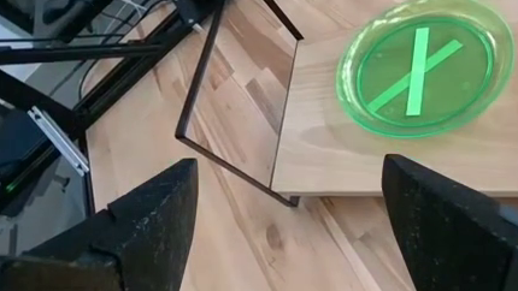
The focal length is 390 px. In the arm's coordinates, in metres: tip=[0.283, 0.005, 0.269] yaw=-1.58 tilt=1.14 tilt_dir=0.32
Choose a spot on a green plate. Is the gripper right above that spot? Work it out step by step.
Green plate: at (424, 67)
Where the gripper would land: below the picture
Error right in the picture ≈ 0.026 m
Error up in the picture ≈ 0.207 m
Picture right, in the arm's axes = (cos(yaw), sin(yaw)) = (cos(-1.58), sin(-1.58)) = (-0.009, -1.000)
Picture up, in the arm's axes = (-sin(yaw), cos(yaw)) = (1.000, -0.009)
Move = error right × picture right + error up × picture up = 0.026 × (-0.009, -1.000) + 0.207 × (1.000, -0.009) = (0.207, -0.028) m
Goal = tip + move = (0.283, 0.005) + (0.207, -0.028) = (0.490, -0.023) m
Length of the move = √(0.207² + (-0.028)²) = 0.209 m
Lined up (within 0.02 m)? 0.209 ≥ 0.02, so no
